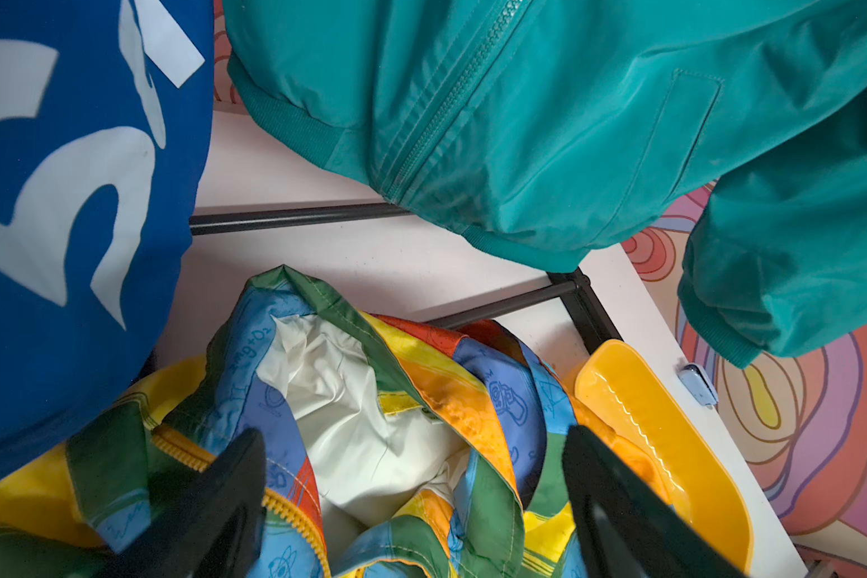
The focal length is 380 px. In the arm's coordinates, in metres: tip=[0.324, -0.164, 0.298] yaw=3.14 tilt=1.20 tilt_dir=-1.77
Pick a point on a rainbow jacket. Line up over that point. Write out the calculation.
Rainbow jacket: at (397, 348)
Spot straight below the gripper: (298, 505)
Offset right in the image ~ 0.055 m
Offset up in the image ~ 0.089 m
Image right, in the arm's axes = (cos(yaw), sin(yaw)) = (cos(3.14), sin(3.14)) = (-1.000, 0.002)
Image up, in the arm's axes = (-sin(yaw), cos(yaw)) = (-0.002, -1.000)
Move = offset right * image right + offset up * image up = 0.055 * (-1.000, 0.002) + 0.089 * (-0.002, -1.000) = (-0.055, -0.089) m
Goal = tip + move = (0.324, -0.164) + (-0.055, -0.089) = (0.269, -0.253) m
Distance to move = sqrt((-0.055)**2 + (-0.089)**2) = 0.105 m
Lined up before the move (within 0.02 m)? 0.105 >= 0.02, so no
